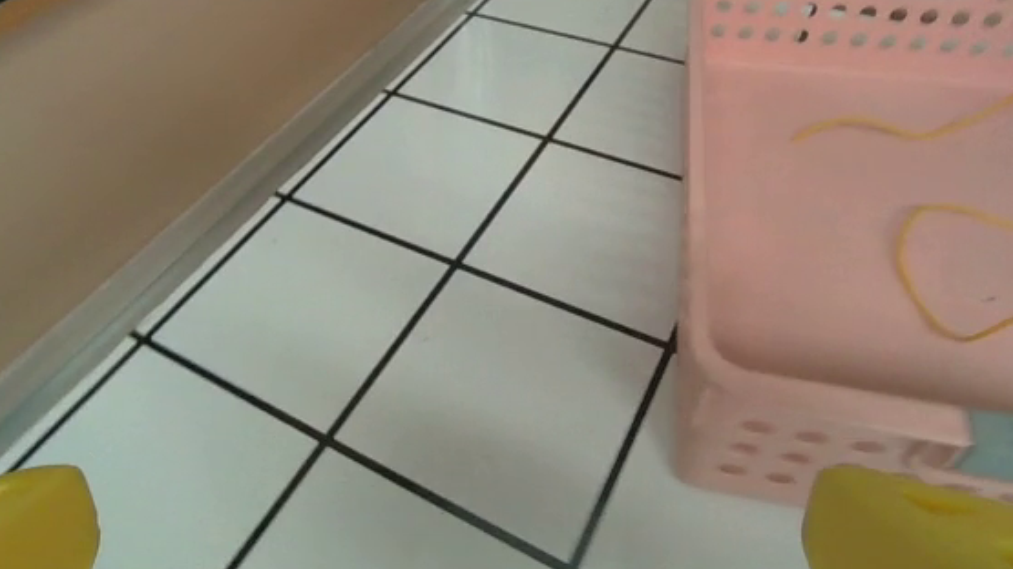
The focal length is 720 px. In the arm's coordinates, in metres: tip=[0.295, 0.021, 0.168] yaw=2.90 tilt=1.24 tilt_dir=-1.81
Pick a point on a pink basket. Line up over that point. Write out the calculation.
Pink basket: at (847, 400)
Going straight down, the gripper lands: below the picture
Offset right in the picture: about 0.098 m
Offset up in the picture: about 0.056 m
Picture right, in the arm's axes = (cos(yaw), sin(yaw)) = (cos(2.90), sin(2.90)) = (-0.971, 0.239)
Picture up, in the arm's axes = (-sin(yaw), cos(yaw)) = (-0.239, -0.971)
Move = offset right * picture right + offset up * picture up = 0.098 * (-0.971, 0.239) + 0.056 * (-0.239, -0.971) = (-0.109, -0.031) m
Goal = tip + move = (0.295, 0.021) + (-0.109, -0.031) = (0.186, -0.010) m
Length of the move = sqrt((-0.109)^2 + (-0.031)^2) = 0.113 m
Already lined up (within 0.02 m)? 0.113 >= 0.02, so no
